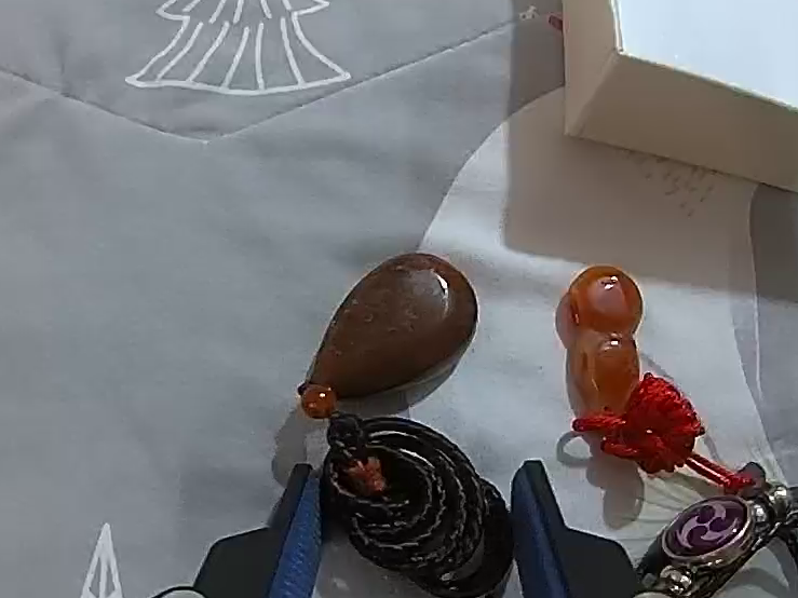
Quick one: is the dark brown pendant @ (411,311) under 4 cm wide? Answer: yes
Can you estimate how far the shallow white box @ (795,4) is from the dark brown pendant @ (411,311)? Give it in cm. Reply in plain English. Answer: Roughly 17.8 cm.
how long is the dark brown pendant @ (411,311) actually, not in the image
Give it in cm. Reply in plain English. Answer: I make the dark brown pendant @ (411,311) about 3.6 cm.
